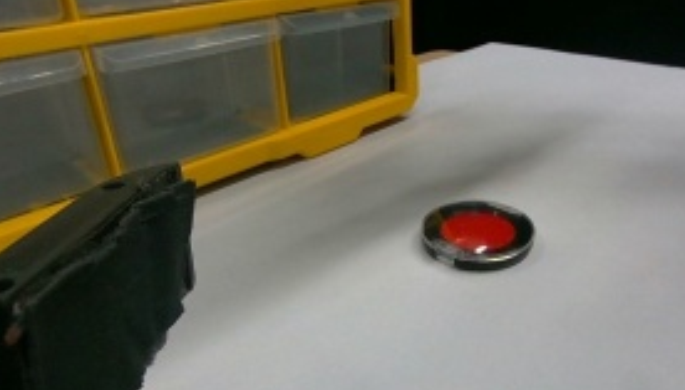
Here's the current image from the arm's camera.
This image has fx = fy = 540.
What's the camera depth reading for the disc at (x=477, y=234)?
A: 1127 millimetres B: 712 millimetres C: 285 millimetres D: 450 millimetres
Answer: C
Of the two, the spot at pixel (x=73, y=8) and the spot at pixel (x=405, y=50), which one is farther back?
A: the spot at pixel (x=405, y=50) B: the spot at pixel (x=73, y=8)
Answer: A
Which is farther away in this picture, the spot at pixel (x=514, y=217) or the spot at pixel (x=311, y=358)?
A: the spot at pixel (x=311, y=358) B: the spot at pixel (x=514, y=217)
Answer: B
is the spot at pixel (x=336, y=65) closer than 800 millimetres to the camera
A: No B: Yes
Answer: B
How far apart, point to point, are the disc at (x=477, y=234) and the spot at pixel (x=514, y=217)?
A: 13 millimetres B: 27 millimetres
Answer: B
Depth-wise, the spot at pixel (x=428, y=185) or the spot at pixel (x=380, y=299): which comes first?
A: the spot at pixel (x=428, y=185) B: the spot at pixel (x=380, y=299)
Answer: B
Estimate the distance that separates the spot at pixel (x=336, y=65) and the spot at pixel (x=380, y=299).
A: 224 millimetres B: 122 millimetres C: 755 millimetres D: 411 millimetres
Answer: A
